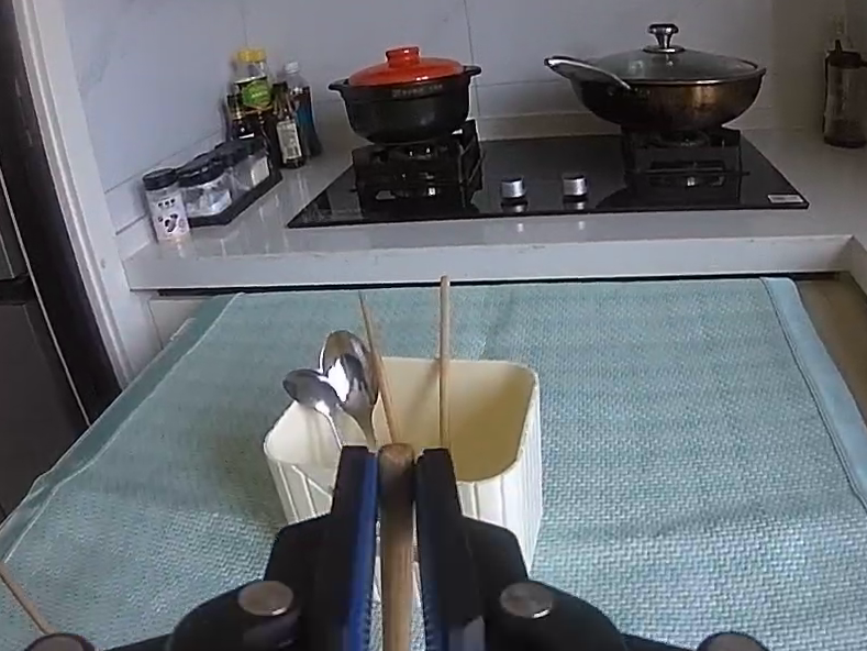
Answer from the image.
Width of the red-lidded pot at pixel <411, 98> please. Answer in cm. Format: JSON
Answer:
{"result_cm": 20.4}
